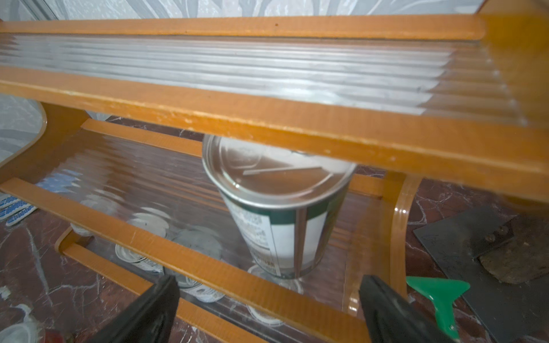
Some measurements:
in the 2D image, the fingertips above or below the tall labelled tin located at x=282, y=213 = below
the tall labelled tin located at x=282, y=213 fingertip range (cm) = 4
